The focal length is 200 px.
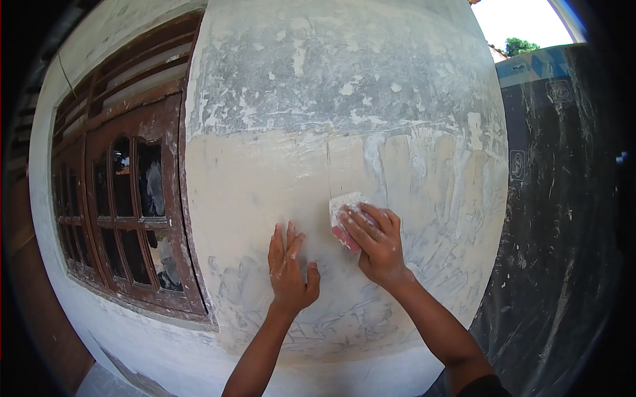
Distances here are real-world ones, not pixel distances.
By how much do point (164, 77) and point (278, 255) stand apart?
0.615 meters

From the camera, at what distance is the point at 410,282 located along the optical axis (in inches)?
11.98

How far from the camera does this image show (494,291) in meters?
0.451

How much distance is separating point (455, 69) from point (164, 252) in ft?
3.100

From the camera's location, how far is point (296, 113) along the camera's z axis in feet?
1.201

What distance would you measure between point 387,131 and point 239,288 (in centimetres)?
47.8

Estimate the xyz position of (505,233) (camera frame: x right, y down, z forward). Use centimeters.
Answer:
(62.3, 10.0, 45.0)

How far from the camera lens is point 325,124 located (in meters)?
0.374

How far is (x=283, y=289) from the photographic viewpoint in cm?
33.1

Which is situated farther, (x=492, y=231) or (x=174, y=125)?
(x=492, y=231)

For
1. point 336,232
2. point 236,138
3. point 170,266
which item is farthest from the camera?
point 170,266

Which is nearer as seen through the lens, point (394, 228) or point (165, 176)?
point (394, 228)

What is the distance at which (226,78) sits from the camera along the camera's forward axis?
0.334m

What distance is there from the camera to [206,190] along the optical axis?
37.5cm

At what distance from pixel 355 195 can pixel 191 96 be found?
404 millimetres

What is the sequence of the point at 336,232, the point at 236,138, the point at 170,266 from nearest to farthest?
the point at 336,232 → the point at 236,138 → the point at 170,266

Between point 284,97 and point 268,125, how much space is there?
65 millimetres

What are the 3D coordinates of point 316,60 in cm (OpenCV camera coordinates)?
(-0.2, -29.6, 34.5)

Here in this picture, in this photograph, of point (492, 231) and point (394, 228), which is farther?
point (492, 231)

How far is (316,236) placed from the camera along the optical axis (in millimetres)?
415

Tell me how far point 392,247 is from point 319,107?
288mm

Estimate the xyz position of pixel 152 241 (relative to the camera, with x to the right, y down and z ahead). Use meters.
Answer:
(-0.466, 0.109, 0.428)

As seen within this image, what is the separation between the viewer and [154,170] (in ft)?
1.303
